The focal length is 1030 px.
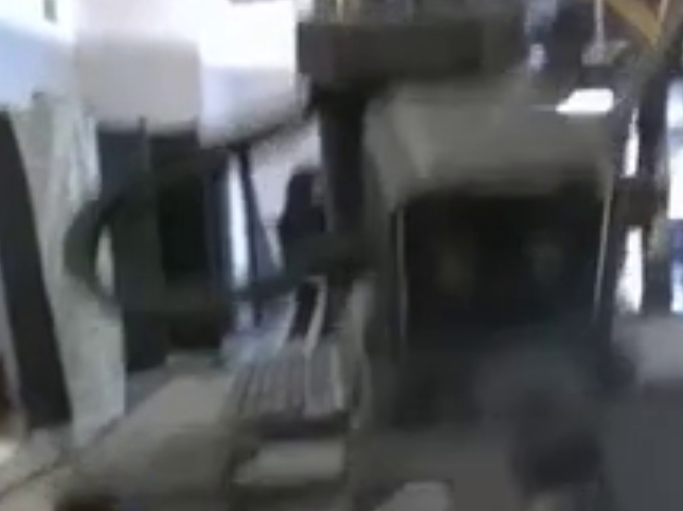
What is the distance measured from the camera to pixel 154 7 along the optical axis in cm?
500.8

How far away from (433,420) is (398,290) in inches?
1.08

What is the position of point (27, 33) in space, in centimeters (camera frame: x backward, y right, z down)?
(-517.4, -143.3, -101.9)

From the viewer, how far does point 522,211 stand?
20.3 cm

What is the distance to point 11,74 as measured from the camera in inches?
202.13

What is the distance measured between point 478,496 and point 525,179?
6.3 cm

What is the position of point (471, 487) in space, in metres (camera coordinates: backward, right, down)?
(-0.179, 0.023, 0.041)

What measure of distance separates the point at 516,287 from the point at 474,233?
0.055ft

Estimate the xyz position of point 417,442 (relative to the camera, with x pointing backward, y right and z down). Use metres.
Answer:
(-0.190, 0.014, 0.035)

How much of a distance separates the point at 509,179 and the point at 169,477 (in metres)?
0.086

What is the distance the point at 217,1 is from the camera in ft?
16.327

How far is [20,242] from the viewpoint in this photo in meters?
4.993

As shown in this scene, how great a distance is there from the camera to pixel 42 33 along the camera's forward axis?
517.0 centimetres

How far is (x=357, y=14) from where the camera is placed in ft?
0.841

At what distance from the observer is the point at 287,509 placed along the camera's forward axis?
207mm

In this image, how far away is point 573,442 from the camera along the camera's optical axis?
0.190 m
